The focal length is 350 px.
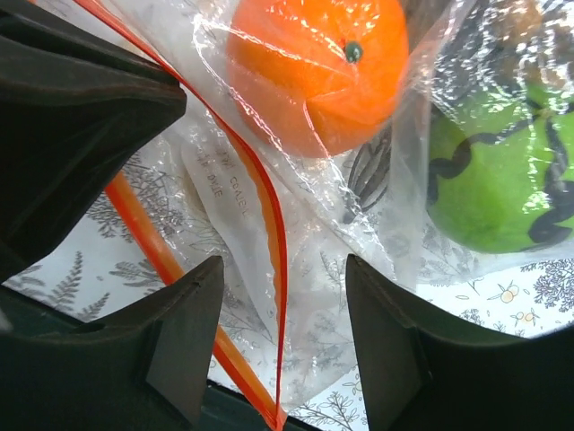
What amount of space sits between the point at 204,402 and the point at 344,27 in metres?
0.229

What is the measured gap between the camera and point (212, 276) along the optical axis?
0.127 metres

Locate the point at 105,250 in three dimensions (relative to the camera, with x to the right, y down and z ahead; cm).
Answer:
(-9.9, 1.7, 19.0)

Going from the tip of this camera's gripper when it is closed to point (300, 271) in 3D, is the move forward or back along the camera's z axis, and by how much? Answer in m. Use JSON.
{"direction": "forward", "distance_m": 0.066}

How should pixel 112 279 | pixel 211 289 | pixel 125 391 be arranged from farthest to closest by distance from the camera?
pixel 112 279
pixel 211 289
pixel 125 391

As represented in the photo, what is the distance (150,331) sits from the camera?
0.243 ft

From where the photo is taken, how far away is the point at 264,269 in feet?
0.692

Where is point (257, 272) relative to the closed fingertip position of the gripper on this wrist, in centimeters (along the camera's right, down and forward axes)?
(-1.6, 1.3, 6.1)

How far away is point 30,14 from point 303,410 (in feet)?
0.844

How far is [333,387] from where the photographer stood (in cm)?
24.7

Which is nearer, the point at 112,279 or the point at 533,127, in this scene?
the point at 533,127

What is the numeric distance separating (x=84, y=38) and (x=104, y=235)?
0.379 feet

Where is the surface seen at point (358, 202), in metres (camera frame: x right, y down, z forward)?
(0.042, -0.010, 0.209)

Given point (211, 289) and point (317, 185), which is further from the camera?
point (317, 185)

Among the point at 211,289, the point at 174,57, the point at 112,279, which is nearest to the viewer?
the point at 211,289

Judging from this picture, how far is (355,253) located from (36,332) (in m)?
0.190

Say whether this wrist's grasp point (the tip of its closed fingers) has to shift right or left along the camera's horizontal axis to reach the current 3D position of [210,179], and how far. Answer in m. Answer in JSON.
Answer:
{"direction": "left", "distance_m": 0.040}

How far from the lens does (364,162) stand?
0.660 feet

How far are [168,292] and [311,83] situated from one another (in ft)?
0.275

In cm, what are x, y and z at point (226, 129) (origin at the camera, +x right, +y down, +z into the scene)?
(-3.1, -4.6, 17.9)

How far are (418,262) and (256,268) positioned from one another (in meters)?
0.106

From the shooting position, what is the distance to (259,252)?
20.7 centimetres

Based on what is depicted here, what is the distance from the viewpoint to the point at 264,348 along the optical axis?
0.227m

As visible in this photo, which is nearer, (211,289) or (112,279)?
(211,289)

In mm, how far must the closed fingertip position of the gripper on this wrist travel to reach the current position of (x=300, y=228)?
61

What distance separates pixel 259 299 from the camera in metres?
0.216

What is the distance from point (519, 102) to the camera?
137 millimetres
